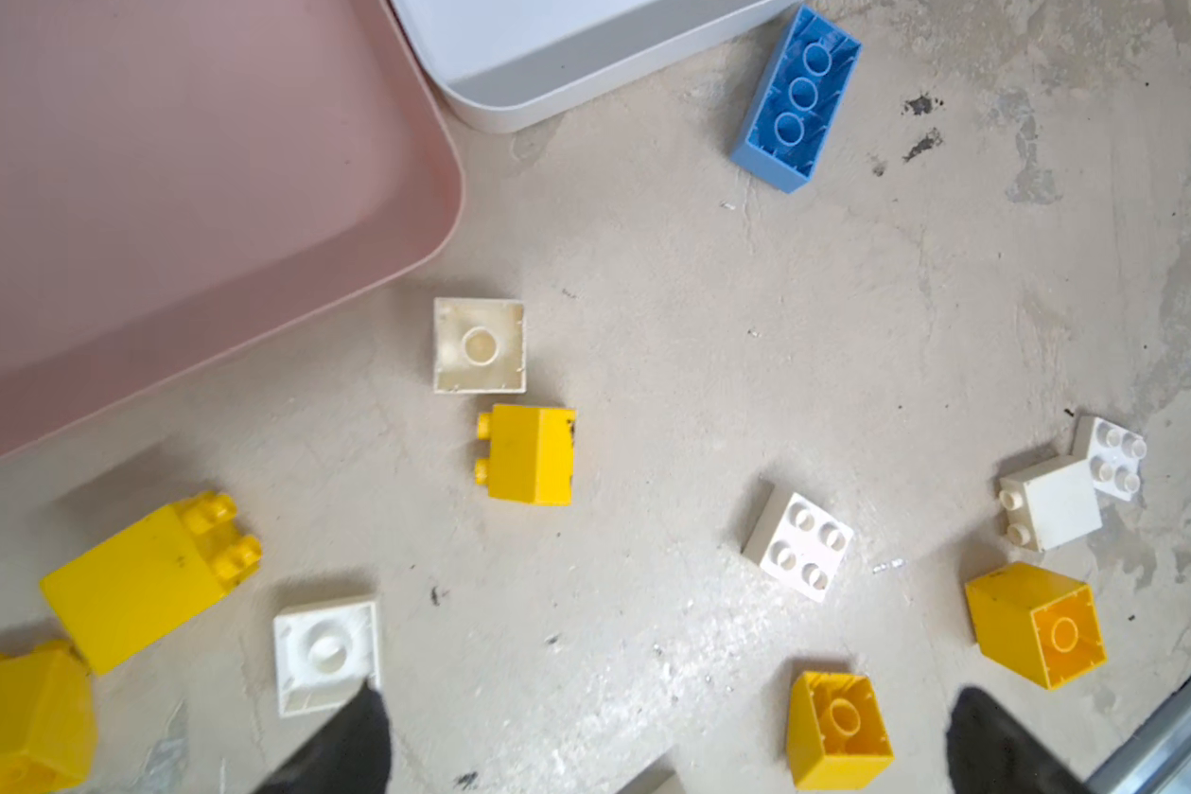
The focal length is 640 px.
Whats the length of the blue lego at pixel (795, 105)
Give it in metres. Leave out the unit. 0.071
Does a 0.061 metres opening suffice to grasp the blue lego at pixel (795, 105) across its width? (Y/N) Y.
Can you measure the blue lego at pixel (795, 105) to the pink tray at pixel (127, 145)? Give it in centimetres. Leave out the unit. 24.4
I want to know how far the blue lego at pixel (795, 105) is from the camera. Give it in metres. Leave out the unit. 0.263
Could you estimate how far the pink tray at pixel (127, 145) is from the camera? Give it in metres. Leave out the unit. 0.219
